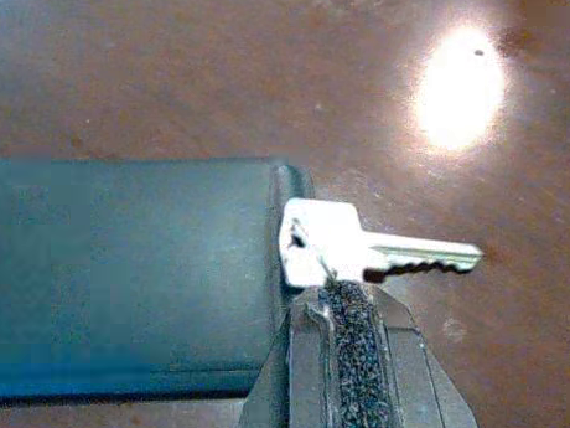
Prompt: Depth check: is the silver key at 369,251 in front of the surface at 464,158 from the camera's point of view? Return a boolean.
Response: true

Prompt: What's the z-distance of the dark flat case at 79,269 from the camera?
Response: Seen from the camera, the dark flat case at 79,269 lies at a depth of 12 centimetres.

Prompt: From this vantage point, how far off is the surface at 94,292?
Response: From the viewpoint of this photo, the surface at 94,292 is 11 centimetres away.

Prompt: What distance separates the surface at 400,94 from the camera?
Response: The surface at 400,94 is at a depth of 17 centimetres.

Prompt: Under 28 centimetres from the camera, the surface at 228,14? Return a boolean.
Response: true

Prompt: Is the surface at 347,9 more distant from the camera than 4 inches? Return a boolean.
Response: true

